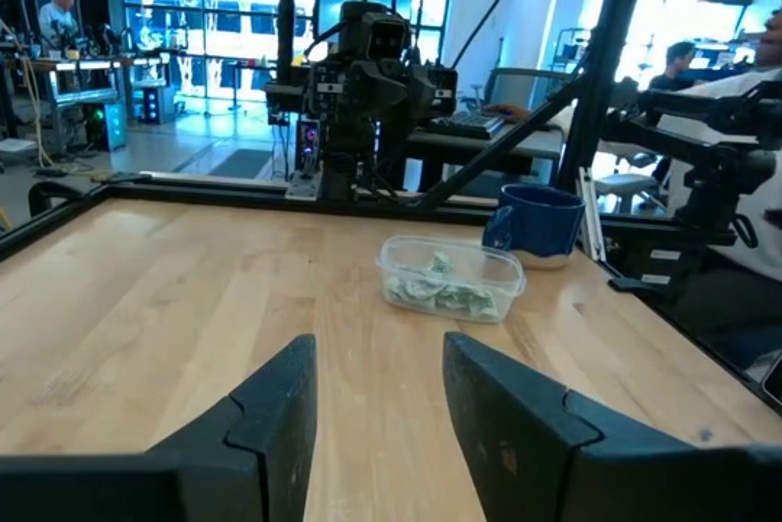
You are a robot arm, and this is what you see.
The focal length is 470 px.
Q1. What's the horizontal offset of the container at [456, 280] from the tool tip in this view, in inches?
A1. Right by 4.3 inches

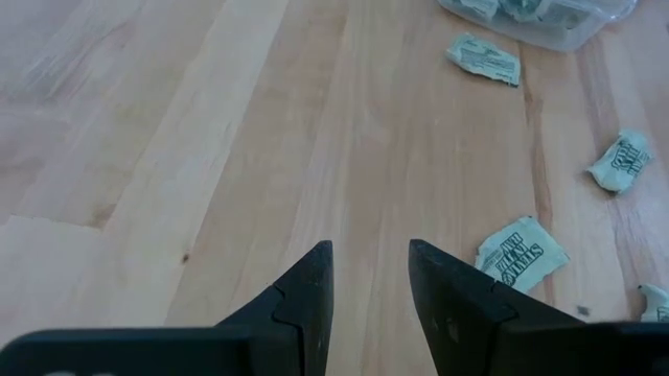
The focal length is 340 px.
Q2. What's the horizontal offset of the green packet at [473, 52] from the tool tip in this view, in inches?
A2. Right by 3.6 inches

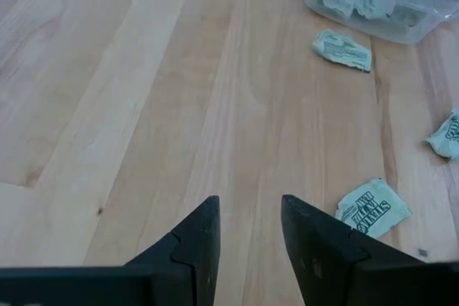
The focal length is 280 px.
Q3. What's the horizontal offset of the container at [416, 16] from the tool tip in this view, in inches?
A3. Right by 6.8 inches

